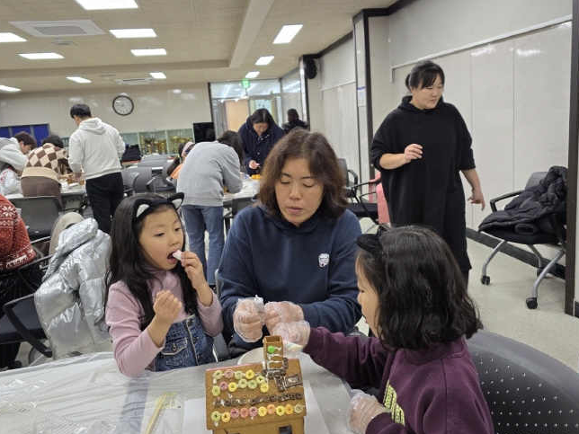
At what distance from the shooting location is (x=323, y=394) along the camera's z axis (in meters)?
1.05

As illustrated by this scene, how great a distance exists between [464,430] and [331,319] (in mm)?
564

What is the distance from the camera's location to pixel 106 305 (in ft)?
4.30

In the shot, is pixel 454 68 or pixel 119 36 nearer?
pixel 454 68

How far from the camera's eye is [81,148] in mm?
4581

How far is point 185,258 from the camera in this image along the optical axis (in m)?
1.29

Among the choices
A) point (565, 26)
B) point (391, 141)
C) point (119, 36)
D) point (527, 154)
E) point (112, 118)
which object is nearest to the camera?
point (391, 141)

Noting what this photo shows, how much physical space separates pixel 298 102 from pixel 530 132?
27.7ft

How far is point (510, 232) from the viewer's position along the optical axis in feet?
10.5

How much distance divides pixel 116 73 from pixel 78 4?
5.15 metres

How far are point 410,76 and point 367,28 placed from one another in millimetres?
3844

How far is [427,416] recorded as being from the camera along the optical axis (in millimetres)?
813

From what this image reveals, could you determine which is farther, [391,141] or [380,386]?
[391,141]

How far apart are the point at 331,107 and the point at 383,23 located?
317cm

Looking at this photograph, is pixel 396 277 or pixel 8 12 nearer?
pixel 396 277

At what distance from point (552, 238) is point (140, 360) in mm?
2891

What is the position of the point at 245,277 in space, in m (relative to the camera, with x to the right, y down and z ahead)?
(-0.14, 0.19, 1.44)

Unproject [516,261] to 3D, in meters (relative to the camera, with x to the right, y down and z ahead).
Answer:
(1.95, 0.38, 3.92)

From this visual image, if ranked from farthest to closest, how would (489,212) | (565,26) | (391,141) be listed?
(489,212), (565,26), (391,141)

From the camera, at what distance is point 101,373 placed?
1.16m

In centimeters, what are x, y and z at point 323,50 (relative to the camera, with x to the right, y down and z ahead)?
(68, -334, 899)

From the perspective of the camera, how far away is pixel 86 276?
6.33 feet

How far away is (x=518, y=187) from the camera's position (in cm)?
387
